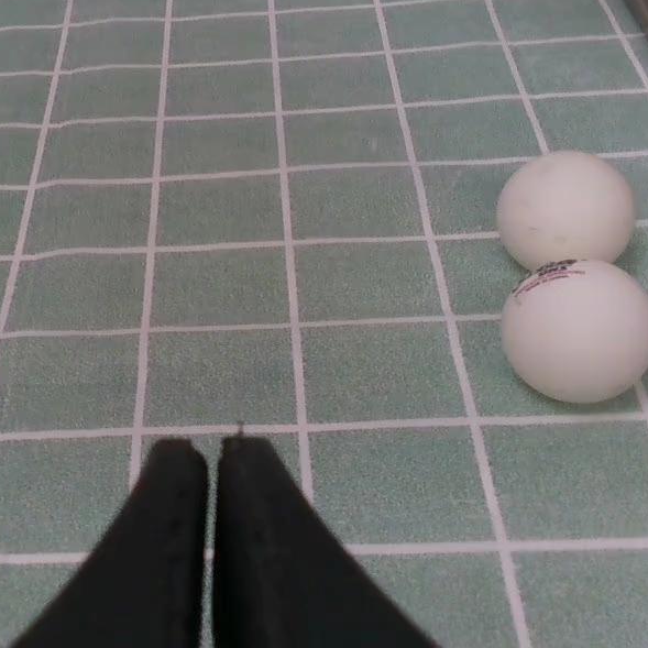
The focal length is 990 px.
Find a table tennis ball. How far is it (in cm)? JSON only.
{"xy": [578, 310], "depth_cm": 26.3}
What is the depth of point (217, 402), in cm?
29.7
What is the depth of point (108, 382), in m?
0.306
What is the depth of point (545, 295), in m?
0.268
